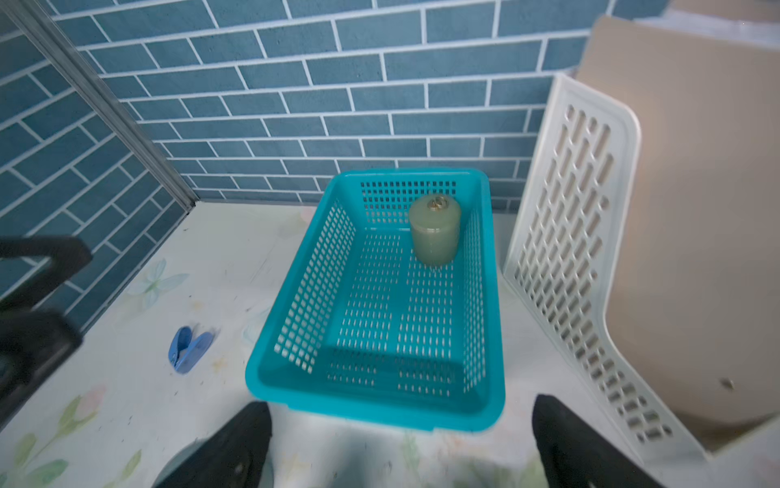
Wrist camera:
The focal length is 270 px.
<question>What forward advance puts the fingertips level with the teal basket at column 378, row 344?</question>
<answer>24.4 cm more.</answer>
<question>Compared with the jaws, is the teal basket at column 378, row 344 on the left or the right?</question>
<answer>It's left for the teal basket at column 378, row 344.</answer>
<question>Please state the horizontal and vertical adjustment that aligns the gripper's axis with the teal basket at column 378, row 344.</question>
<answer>Shift 2.3 cm to the left and 21.0 cm down.</answer>
